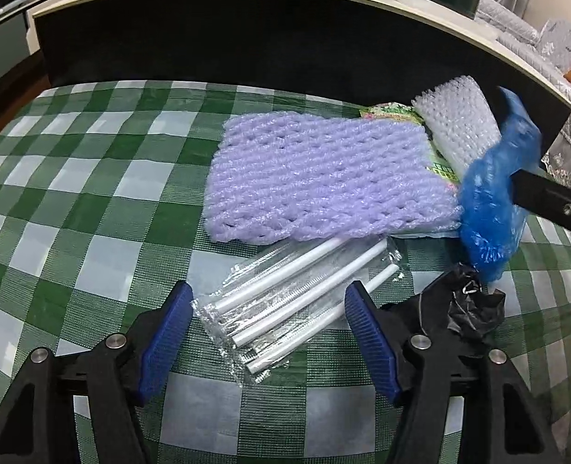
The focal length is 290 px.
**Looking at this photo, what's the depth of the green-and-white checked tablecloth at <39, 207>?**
About 13.1 centimeters.

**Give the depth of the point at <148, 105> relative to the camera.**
About 19.8 centimeters.

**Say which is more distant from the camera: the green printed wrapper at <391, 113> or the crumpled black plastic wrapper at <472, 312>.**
The green printed wrapper.

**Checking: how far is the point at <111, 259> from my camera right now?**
About 12.4 centimeters.

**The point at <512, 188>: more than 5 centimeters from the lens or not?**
Yes.

